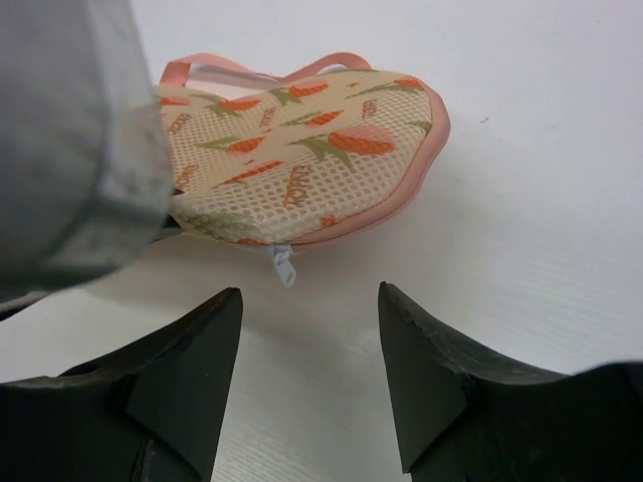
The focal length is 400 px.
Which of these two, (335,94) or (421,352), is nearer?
(421,352)

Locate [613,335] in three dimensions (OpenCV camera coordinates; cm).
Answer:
(15.5, 4.9, 21.0)

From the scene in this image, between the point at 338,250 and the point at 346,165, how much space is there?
0.113 m

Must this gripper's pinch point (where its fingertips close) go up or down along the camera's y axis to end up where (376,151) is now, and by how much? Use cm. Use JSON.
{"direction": "up", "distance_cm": 5.5}

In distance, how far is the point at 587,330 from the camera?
214 mm

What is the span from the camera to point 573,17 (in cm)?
28.2

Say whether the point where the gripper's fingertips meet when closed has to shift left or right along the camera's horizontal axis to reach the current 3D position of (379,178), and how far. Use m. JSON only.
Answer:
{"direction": "right", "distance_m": 0.026}

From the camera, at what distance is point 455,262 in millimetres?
241

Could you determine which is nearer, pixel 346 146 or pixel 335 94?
pixel 346 146

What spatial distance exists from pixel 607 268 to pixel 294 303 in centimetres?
18.3

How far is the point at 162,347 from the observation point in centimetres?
8.8

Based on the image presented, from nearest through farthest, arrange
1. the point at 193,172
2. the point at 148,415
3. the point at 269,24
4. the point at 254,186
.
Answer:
1. the point at 148,415
2. the point at 254,186
3. the point at 193,172
4. the point at 269,24

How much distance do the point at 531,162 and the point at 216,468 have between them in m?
0.269

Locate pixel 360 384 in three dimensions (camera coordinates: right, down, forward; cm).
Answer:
(2.1, 8.1, 22.8)

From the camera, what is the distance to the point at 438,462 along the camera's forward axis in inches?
2.96

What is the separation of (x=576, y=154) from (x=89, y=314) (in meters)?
0.344

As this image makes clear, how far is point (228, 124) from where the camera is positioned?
9.06 inches

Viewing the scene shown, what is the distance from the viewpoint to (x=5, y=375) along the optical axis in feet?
0.910

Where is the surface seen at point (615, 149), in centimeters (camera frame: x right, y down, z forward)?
(18.2, -5.9, 24.4)

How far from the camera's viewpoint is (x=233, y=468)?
0.744 ft

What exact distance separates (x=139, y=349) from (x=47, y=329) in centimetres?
25.3

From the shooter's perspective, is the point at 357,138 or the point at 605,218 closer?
the point at 357,138

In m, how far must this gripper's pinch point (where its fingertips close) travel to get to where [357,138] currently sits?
0.067

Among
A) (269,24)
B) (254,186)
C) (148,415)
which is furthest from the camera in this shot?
(269,24)

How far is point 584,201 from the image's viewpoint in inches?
9.34

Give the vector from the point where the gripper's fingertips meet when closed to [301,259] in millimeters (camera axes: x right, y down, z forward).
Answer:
(-9, -9, 112)

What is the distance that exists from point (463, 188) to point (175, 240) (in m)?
0.201
